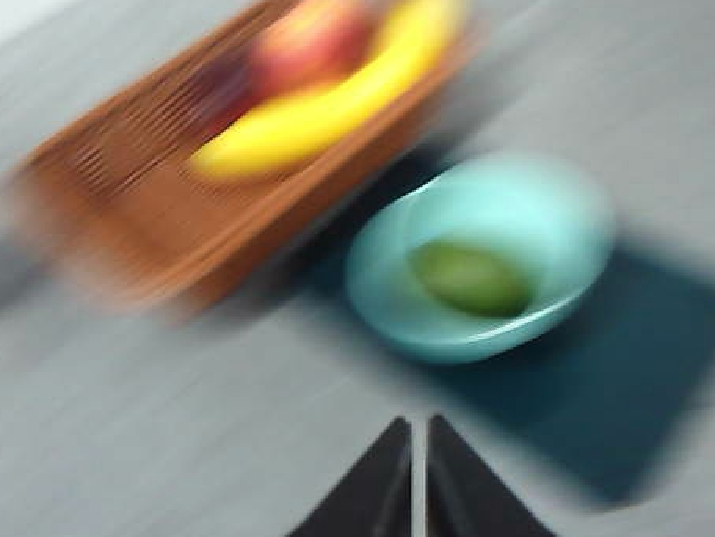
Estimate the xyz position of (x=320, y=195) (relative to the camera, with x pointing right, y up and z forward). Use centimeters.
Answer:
(-2.5, 4.9, 47.9)

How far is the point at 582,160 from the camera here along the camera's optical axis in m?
0.501

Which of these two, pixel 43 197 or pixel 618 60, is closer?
pixel 43 197

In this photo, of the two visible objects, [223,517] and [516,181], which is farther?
[516,181]

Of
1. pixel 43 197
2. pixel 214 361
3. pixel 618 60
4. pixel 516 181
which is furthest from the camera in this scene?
pixel 618 60

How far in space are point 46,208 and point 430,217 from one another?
0.248 metres

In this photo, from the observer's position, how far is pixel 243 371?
0.441 meters

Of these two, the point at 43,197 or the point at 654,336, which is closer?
the point at 654,336

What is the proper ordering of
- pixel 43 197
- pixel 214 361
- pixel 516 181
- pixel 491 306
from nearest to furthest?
pixel 491 306 → pixel 516 181 → pixel 214 361 → pixel 43 197

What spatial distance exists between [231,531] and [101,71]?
1.535 ft

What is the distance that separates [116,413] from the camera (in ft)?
1.441

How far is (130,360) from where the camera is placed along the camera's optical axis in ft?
1.518

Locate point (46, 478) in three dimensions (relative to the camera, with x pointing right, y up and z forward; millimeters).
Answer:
(-176, -119, 421)

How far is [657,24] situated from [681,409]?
36.5 cm

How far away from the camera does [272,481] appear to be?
0.392 m

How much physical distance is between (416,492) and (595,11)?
1.493 feet

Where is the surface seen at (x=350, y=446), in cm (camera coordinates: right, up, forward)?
(-0.4, -9.9, 39.6)

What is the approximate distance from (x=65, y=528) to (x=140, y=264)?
17.5 centimetres

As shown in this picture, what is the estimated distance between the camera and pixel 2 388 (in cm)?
46.8

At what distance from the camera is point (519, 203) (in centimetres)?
42.5

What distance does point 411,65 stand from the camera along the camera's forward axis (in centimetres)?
49.0

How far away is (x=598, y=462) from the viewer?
1.172 feet

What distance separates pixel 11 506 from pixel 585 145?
17.12 inches
